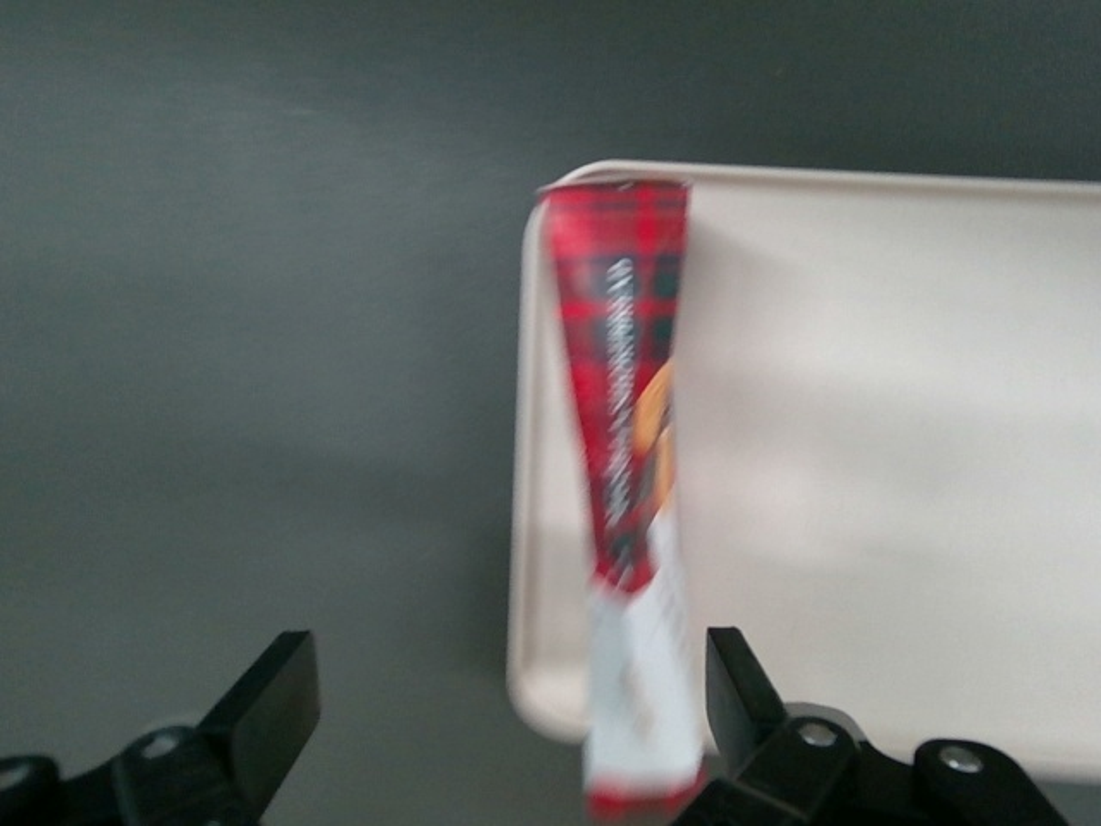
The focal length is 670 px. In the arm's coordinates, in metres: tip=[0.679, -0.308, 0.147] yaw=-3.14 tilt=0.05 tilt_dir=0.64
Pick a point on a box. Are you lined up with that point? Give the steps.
Box: at (623, 396)
Where the gripper would land: (540, 473)
Error right in the image ≈ 0.031 m
Error up in the image ≈ 0.051 m
Image right, in the arm's axes = (cos(yaw), sin(yaw)) = (cos(-3.14), sin(-3.14)) = (-1.000, -0.002)
Image up, in the arm's axes = (-sin(yaw), cos(yaw)) = (0.002, -1.000)
Move = error right * image right + error up * image up = 0.031 * (-1.000, -0.002) + 0.051 * (0.002, -1.000) = (-0.031, -0.051) m
Goal = tip + move = (0.679, -0.308) + (-0.031, -0.051) = (0.648, -0.359) m
Distance to move = sqrt((-0.031)^2 + (-0.051)^2) = 0.060 m
Lined up (within 0.02 m)? 0.060 >= 0.02, so no
